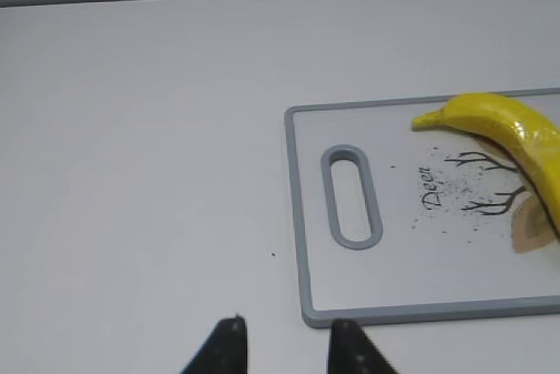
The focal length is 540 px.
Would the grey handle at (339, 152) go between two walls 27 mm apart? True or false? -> false
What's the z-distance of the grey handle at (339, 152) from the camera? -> 46.6 cm
